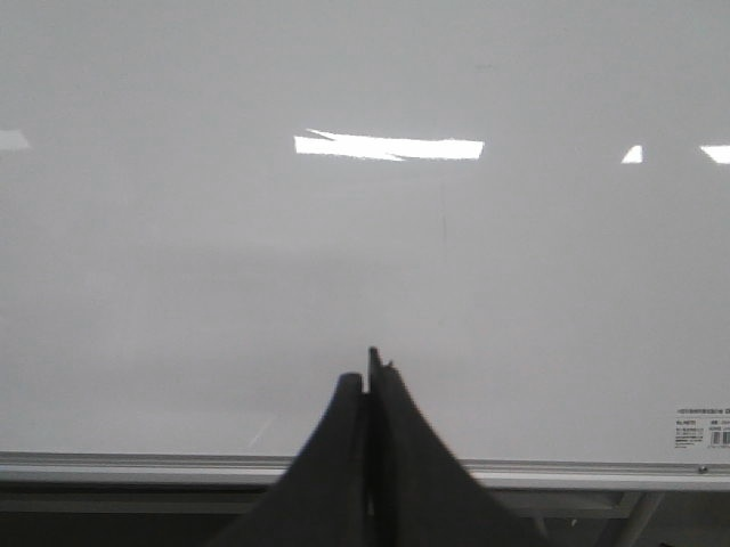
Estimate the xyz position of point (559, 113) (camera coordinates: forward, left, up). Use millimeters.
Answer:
(340, -119, 89)

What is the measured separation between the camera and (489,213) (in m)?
0.346

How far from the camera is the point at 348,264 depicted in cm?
34.7

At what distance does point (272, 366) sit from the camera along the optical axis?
0.354 m

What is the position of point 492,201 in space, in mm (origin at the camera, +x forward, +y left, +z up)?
(345, -80, 36)

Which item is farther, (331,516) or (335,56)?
(335,56)

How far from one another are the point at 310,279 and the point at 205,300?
66mm

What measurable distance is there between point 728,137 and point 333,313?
26.5cm

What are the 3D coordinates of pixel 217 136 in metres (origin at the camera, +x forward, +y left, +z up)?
(0.335, 0.086, 0.074)

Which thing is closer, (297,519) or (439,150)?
(297,519)

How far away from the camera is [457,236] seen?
34.7cm

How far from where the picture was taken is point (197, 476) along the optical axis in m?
0.361

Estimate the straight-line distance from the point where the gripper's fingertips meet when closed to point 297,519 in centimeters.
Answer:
5.2

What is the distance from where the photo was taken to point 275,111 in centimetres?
33.4

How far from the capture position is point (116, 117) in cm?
33.2

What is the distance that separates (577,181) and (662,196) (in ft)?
0.176

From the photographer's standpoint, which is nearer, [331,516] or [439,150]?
[331,516]

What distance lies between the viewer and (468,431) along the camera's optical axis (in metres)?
0.368

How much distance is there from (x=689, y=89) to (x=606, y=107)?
0.052m

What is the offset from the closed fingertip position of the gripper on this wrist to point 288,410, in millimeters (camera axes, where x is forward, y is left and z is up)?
(243, 50, -64)

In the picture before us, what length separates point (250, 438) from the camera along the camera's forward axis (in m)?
0.363

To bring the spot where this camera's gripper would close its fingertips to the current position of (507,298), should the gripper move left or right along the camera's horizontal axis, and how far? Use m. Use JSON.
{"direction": "right", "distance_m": 0.089}

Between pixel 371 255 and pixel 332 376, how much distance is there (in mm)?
81

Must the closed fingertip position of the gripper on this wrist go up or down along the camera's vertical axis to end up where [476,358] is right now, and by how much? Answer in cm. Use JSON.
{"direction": "down", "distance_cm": 3.1}

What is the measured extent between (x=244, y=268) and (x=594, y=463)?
26.2 centimetres
